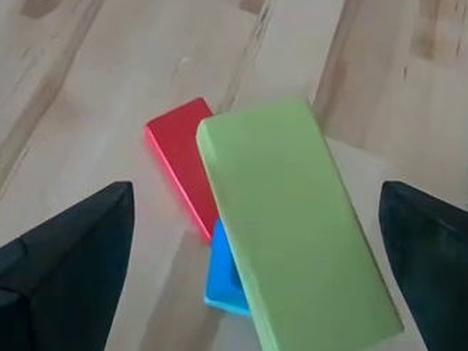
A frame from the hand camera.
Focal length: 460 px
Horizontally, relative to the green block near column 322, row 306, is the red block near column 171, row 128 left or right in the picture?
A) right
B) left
B)
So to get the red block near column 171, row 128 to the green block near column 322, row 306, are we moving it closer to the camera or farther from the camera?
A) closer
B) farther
A)
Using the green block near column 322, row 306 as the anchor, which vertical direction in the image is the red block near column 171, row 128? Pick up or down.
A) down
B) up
B)
